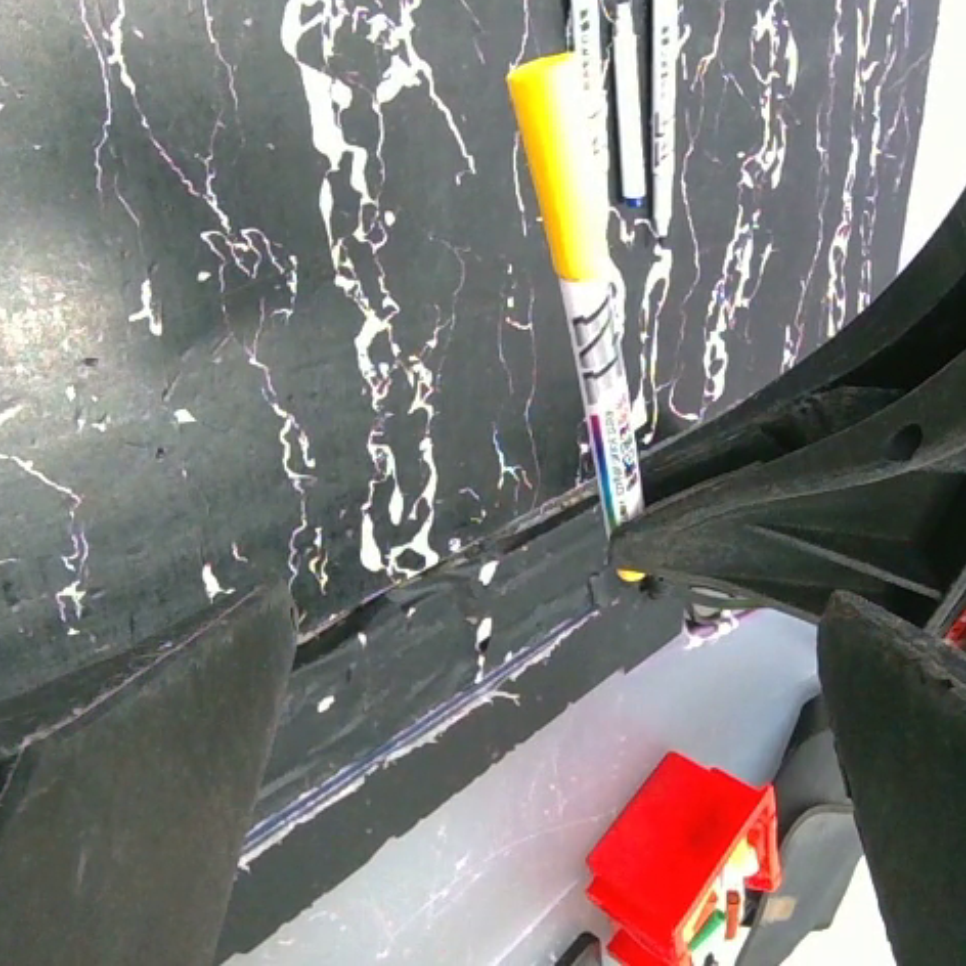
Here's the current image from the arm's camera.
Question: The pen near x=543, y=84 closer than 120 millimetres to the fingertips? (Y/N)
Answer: Y

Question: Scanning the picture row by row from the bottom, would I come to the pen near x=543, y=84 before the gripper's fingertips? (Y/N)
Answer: N

